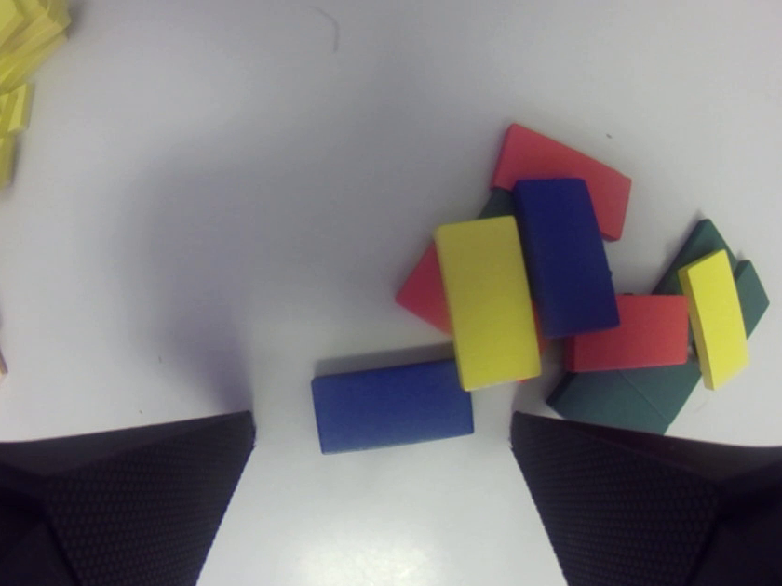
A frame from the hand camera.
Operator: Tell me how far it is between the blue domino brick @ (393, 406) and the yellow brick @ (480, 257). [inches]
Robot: 1.8 in.
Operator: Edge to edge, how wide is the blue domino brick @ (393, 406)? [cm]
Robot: 2.1 cm.
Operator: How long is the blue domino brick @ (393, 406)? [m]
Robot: 0.041 m.
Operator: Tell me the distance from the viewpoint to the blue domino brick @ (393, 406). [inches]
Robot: 4.4 in.
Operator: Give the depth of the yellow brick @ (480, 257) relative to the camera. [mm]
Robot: 104 mm.
